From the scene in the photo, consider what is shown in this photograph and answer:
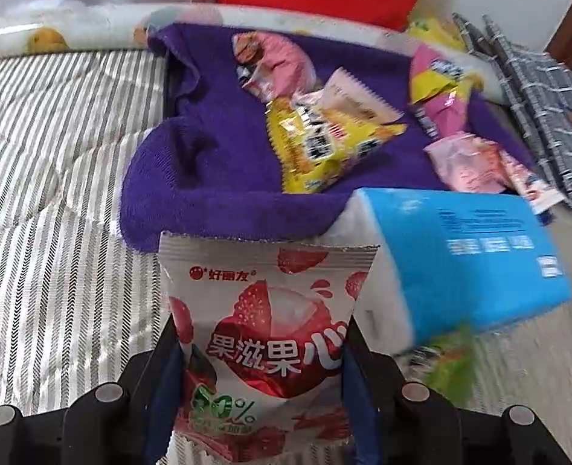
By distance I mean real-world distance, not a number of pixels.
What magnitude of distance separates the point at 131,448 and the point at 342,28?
0.390m

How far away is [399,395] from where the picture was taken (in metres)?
0.076

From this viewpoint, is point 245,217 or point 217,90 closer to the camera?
point 245,217

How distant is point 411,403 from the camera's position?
0.238 feet

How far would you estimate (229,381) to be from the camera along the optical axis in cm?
9.5

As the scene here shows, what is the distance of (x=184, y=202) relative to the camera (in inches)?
7.29

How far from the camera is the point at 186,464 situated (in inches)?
5.65

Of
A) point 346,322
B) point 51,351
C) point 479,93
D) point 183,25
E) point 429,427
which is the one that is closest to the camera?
point 429,427

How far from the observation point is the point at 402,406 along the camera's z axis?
0.239 feet

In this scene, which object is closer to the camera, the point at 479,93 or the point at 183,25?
the point at 183,25

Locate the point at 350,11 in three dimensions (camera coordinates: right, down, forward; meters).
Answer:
(0.079, -0.255, 0.371)

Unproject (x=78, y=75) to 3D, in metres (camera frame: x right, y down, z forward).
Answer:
(-0.184, -0.141, 0.274)

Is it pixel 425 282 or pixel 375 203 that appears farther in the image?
pixel 375 203

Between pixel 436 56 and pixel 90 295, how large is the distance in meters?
0.366

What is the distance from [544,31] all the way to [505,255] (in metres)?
0.685

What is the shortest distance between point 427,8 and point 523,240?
472 mm

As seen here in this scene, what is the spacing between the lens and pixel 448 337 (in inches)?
5.94

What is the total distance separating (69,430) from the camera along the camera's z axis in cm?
5.7

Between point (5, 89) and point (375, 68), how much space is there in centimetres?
36.9

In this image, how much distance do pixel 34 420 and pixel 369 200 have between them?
172 mm

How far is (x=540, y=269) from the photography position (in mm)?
195

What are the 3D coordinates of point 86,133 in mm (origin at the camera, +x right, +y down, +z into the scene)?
(-147, -74, 239)

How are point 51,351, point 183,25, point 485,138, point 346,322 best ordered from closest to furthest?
point 346,322 < point 51,351 < point 183,25 < point 485,138
